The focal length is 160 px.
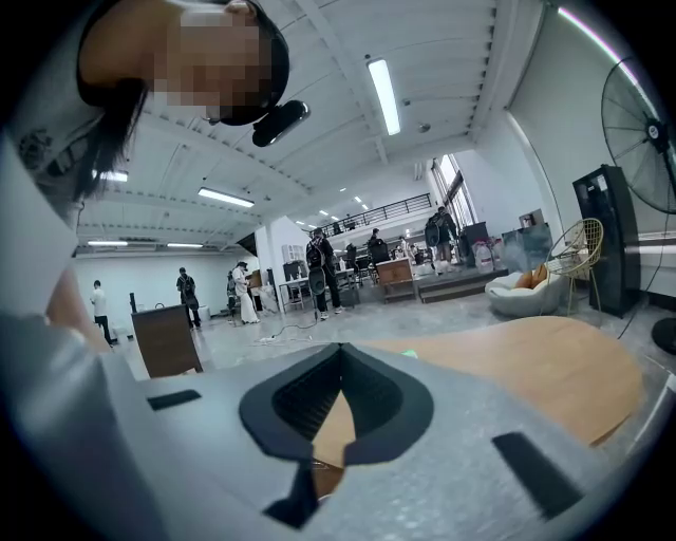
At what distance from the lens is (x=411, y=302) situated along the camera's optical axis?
254.6 cm

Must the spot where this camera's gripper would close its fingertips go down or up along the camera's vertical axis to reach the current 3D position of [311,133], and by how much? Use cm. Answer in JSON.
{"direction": "up", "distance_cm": 204.0}

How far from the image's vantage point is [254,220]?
4181mm

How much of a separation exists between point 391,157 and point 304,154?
67.82 inches

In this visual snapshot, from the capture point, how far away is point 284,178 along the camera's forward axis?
9.463 feet

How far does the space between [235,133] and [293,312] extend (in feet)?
12.246

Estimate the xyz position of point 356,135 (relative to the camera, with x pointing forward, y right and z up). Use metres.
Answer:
(2.208, 0.256, 2.128)

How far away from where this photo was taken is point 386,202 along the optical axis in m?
5.584

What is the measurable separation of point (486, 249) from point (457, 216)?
326.9cm

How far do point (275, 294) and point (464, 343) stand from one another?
4.376 meters

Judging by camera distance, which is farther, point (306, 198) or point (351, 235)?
point (351, 235)

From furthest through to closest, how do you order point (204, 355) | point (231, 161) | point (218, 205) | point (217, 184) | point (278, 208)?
point (278, 208) → point (218, 205) → point (217, 184) → point (231, 161) → point (204, 355)

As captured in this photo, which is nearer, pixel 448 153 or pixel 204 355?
pixel 204 355

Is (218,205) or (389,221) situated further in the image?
(389,221)

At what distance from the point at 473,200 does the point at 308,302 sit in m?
4.932

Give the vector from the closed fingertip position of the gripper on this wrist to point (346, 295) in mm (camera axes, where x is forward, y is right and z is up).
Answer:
(3364, 141, -628)

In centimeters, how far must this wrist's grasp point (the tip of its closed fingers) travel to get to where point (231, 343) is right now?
278.6

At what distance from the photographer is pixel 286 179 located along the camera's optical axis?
294.2 centimetres

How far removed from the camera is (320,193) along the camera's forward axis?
3.569 m

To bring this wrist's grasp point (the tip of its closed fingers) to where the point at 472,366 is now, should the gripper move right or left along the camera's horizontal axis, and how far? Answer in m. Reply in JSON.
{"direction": "right", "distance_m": 0.343}

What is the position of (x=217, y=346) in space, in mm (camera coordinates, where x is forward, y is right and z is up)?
(1949, -1926, -1270)

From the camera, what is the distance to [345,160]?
9.283 ft

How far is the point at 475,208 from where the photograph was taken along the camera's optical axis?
314.4 cm

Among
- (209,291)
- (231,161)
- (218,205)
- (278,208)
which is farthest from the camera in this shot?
(209,291)

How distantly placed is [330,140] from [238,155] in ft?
4.849

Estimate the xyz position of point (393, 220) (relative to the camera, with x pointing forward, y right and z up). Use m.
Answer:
(5.364, 1.852, 1.560)

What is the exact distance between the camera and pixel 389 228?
5.523 metres
